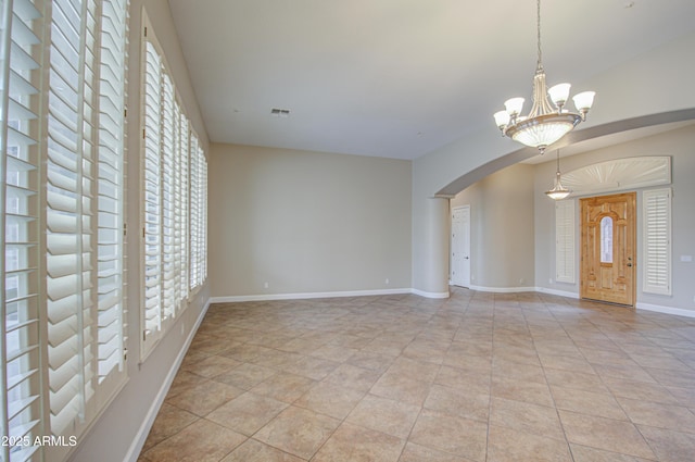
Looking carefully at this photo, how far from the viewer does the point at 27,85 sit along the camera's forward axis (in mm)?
881

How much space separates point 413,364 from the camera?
3545 mm

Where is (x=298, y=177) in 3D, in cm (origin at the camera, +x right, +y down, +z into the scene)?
(-112, -121, 728)

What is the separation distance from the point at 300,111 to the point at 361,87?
4.04 ft

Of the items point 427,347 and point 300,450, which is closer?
point 300,450

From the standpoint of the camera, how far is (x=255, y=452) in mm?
2068

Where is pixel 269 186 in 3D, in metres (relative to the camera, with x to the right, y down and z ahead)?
(-1.71, -0.98, 7.08)

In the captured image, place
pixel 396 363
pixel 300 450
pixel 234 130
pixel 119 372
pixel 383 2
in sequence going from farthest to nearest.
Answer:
pixel 234 130 → pixel 396 363 → pixel 383 2 → pixel 300 450 → pixel 119 372

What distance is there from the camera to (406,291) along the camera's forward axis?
8.09 metres

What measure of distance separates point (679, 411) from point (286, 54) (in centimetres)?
486

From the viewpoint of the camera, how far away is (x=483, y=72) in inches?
150

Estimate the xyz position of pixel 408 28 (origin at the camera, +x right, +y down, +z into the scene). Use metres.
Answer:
(0.58, -1.92, 3.05)

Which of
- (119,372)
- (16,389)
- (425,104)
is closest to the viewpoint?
(16,389)

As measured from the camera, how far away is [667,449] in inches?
84.7

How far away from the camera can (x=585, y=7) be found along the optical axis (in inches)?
108

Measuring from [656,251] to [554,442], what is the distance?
6.10 m

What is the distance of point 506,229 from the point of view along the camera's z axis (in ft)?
27.7

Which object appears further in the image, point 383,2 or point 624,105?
point 624,105

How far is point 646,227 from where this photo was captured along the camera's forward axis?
6328 millimetres

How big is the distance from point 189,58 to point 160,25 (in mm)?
1135

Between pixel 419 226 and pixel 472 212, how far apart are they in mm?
2068

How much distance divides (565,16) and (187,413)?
15.2ft

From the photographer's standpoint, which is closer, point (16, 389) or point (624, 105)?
point (16, 389)
